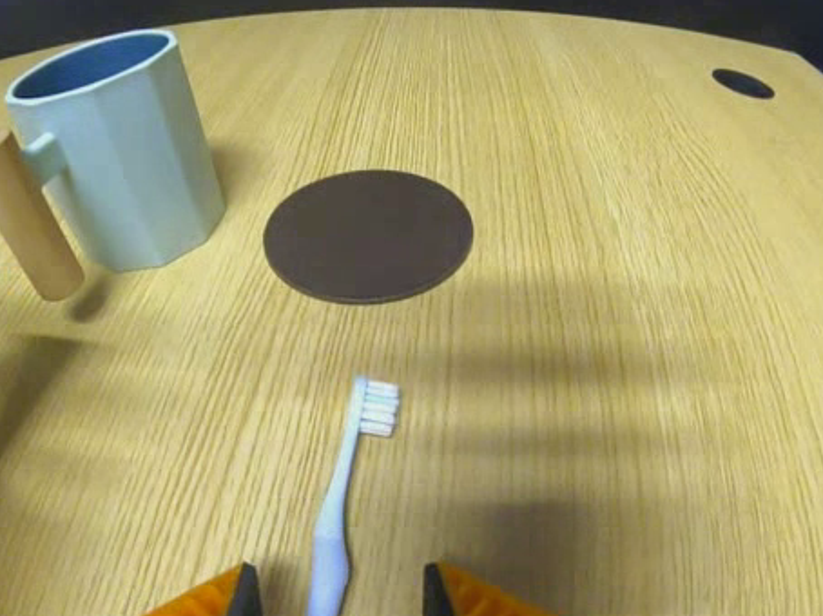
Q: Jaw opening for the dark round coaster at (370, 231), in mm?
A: 92 millimetres
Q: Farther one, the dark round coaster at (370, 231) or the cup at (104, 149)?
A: The dark round coaster
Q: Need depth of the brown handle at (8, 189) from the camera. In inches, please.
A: 6.8 inches
